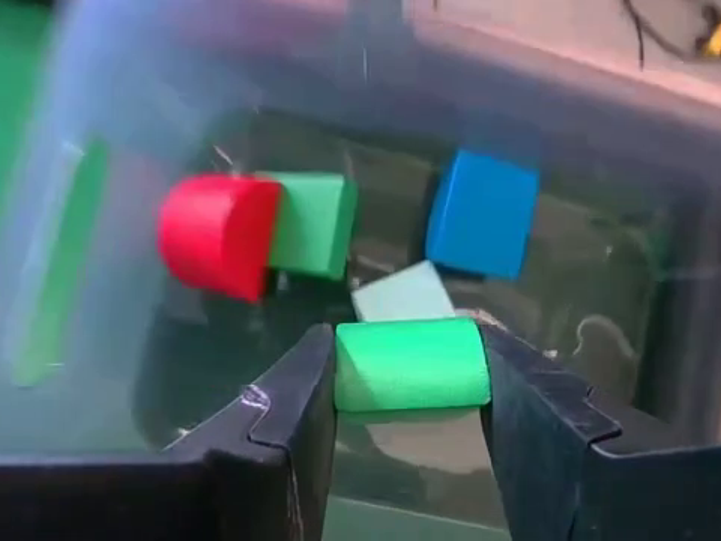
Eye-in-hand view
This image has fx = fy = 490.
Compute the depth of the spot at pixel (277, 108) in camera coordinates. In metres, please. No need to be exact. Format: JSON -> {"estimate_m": 0.19}
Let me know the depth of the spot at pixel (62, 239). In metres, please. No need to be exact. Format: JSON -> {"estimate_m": 0.19}
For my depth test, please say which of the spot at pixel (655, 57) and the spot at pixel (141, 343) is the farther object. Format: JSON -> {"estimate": "spot at pixel (655, 57)"}
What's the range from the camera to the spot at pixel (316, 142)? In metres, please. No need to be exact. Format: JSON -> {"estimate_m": 0.20}
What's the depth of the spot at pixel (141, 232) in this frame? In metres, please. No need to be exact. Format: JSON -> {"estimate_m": 0.19}
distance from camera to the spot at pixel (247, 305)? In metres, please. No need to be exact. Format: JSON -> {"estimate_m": 0.19}
